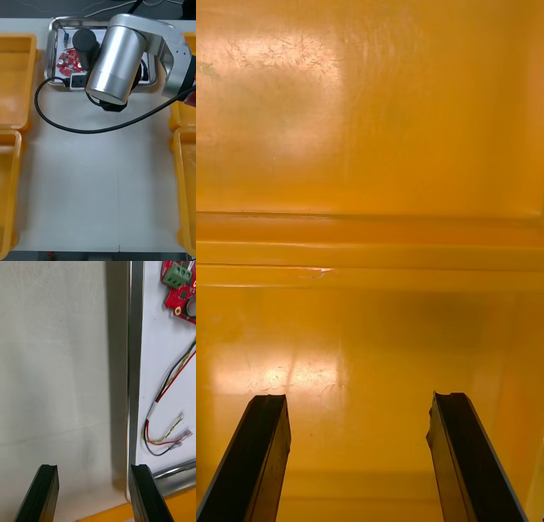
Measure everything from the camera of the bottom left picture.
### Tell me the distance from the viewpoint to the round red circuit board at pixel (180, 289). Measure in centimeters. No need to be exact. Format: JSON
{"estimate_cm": 14}

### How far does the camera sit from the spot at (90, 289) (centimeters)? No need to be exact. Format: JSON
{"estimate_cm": 13}

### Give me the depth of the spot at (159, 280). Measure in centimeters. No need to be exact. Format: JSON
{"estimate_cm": 14}

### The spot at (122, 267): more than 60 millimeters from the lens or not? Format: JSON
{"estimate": true}

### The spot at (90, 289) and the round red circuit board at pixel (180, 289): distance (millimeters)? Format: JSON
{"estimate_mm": 82}

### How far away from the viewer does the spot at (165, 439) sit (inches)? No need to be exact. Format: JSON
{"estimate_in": 9}

